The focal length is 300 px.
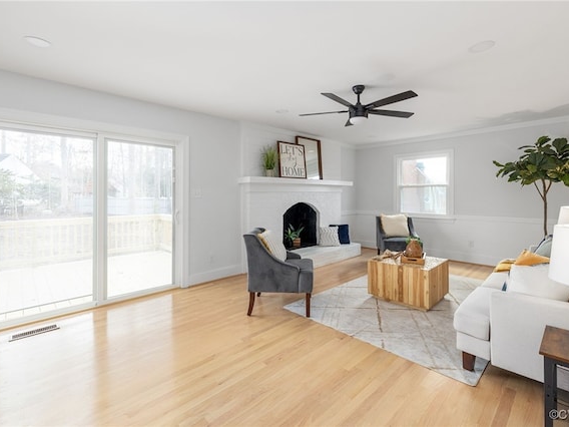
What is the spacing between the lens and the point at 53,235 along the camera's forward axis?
3238mm

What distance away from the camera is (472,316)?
6.97 ft

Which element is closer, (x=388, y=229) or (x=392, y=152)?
(x=388, y=229)

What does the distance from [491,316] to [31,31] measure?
12.4 feet

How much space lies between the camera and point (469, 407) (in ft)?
5.90

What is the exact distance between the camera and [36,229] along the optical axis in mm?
3137

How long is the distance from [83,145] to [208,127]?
1.58m

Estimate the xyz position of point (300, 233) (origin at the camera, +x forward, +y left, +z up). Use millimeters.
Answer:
(6018, -317, -388)

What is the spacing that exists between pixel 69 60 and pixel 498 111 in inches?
201

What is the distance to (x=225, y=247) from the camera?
4676 millimetres

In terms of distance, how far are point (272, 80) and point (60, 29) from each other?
1.74 m

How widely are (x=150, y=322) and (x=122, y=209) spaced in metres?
1.44

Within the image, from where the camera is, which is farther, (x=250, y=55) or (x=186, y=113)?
(x=186, y=113)

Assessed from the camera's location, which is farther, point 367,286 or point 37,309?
point 367,286

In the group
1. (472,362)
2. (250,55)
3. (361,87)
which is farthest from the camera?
(361,87)

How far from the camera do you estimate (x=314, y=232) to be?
612 cm

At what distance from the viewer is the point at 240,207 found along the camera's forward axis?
483 centimetres

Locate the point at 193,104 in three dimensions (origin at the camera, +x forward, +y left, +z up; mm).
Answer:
(3908, 1157, 1394)

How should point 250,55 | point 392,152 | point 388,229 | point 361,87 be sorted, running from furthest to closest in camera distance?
1. point 392,152
2. point 388,229
3. point 361,87
4. point 250,55

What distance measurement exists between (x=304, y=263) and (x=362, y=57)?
2.14m

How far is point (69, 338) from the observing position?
107 inches

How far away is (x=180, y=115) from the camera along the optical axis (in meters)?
4.11

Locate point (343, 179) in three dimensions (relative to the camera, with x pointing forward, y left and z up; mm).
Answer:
(6914, -1354, 771)
